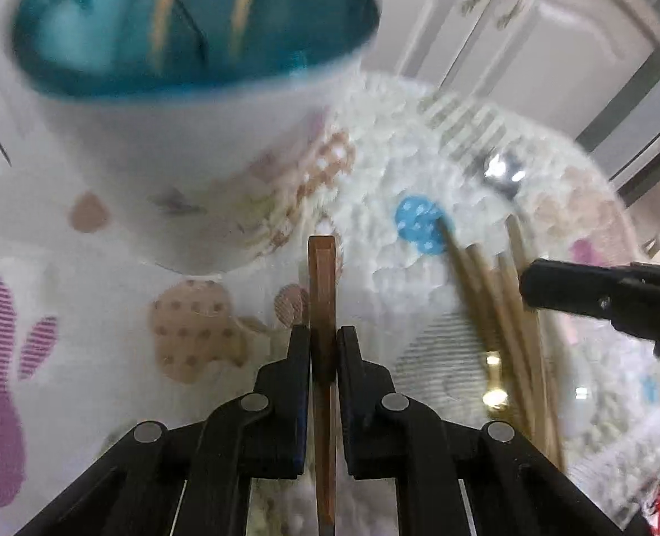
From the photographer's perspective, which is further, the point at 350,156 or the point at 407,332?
the point at 350,156

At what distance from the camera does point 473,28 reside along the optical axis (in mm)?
418

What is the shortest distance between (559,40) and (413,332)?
24.44 inches

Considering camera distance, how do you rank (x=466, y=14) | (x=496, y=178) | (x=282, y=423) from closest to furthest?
(x=282, y=423) → (x=496, y=178) → (x=466, y=14)

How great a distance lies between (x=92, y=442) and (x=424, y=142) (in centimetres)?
27.6

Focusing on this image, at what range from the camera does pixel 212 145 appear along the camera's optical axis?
0.242ft

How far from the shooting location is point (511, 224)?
22.9 cm

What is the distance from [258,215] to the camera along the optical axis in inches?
4.81

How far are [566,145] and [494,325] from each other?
0.937 ft

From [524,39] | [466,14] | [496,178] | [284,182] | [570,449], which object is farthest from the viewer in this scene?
[524,39]

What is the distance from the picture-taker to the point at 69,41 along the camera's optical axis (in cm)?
7.5

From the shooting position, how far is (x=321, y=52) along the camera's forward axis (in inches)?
2.75

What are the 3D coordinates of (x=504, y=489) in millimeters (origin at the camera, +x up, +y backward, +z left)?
(-43, -50, -34)

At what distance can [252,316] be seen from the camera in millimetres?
156

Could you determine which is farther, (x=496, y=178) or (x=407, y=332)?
(x=496, y=178)

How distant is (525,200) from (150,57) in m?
0.273

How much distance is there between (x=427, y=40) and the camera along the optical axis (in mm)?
444

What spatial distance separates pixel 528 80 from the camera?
1.695 feet

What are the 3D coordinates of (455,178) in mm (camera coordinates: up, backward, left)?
(64, -232, -91)

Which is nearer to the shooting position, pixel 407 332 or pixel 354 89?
pixel 407 332

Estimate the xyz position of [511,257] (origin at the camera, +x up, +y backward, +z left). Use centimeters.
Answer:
(0.6, -21.5, -12.5)

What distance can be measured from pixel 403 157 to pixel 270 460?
20.9 cm

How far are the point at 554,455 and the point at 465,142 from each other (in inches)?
9.51
